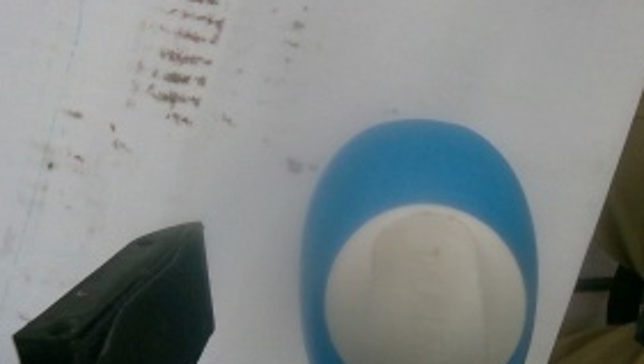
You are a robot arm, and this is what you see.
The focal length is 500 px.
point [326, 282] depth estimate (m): 0.085
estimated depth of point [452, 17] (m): 0.262
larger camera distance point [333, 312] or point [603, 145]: point [603, 145]
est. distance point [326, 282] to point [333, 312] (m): 0.006
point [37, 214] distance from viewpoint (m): 0.294
